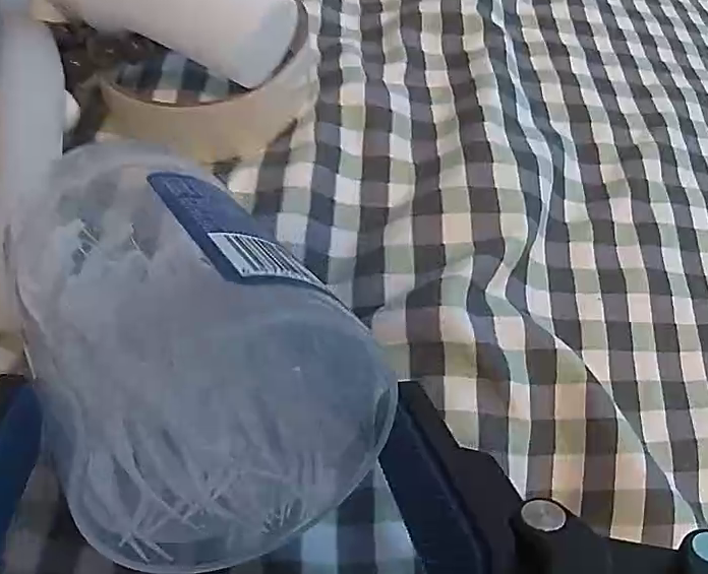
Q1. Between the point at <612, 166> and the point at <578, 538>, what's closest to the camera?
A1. The point at <578, 538>.

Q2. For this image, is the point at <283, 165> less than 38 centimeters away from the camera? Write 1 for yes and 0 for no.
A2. 1

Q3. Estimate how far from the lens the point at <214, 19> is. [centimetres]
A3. 16.8 centimeters.

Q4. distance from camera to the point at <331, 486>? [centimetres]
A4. 10.3 centimeters.

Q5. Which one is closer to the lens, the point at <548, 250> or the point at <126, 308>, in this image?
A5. The point at <126, 308>.

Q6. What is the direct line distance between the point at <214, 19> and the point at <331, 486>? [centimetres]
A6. 13.4 centimeters.

